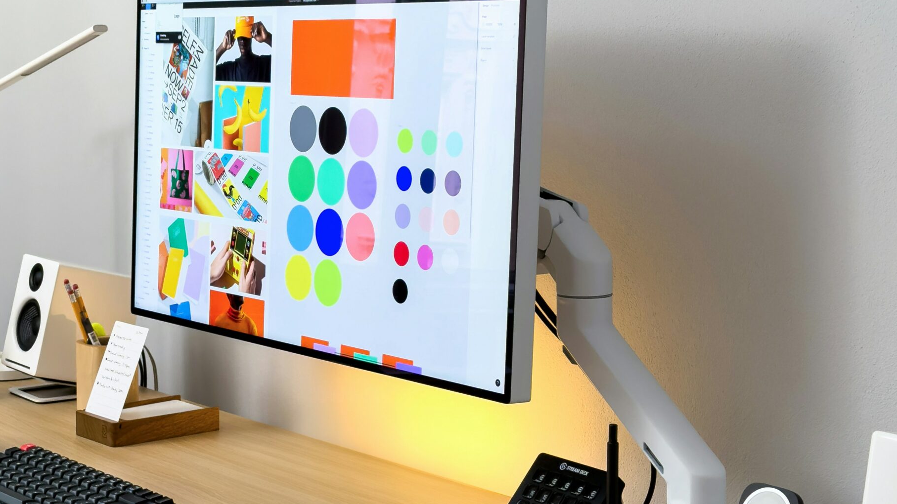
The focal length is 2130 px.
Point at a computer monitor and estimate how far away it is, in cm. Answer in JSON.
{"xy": [347, 170], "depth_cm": 207.3}
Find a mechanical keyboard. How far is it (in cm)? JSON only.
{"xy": [56, 497], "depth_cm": 201.0}
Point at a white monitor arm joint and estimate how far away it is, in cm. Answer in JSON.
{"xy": [636, 405], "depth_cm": 189.6}
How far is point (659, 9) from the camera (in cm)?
200.3
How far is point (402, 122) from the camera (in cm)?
200.7
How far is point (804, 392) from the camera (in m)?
1.90
